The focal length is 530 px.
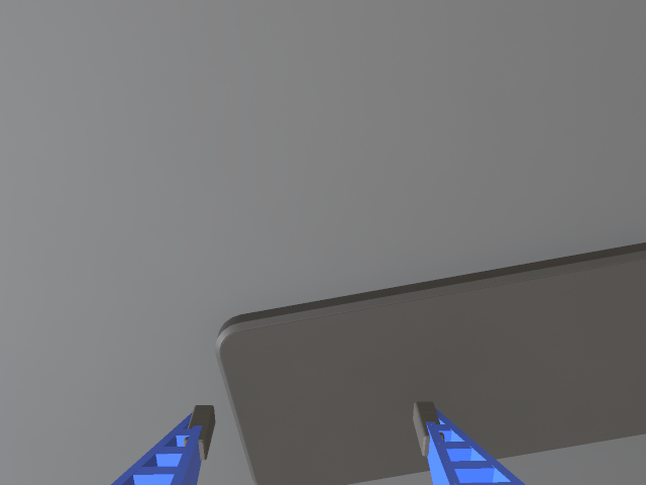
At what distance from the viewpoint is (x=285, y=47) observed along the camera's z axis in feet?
0.450

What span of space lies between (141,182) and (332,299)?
65mm

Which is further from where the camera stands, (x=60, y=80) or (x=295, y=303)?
(x=295, y=303)

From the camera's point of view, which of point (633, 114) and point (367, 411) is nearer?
point (633, 114)

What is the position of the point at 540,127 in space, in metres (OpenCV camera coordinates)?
(0.060, -0.032, 0.148)

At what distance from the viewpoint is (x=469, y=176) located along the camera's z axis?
15.2cm

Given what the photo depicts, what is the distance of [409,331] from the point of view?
16.0 cm

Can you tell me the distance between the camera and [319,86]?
14.1 centimetres

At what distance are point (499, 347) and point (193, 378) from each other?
0.319 feet

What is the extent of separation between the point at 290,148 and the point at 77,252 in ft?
0.227

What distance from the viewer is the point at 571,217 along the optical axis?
0.518ft

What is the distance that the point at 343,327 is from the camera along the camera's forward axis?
0.159 metres

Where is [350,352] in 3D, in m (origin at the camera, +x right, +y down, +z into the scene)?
(0.008, 0.033, 0.162)

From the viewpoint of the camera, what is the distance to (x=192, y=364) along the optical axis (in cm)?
17.0

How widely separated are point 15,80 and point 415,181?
109 millimetres

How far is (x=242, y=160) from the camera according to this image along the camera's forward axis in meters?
0.147

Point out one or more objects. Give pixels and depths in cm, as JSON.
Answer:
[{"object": "phone", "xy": [447, 350], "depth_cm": 16.3}]
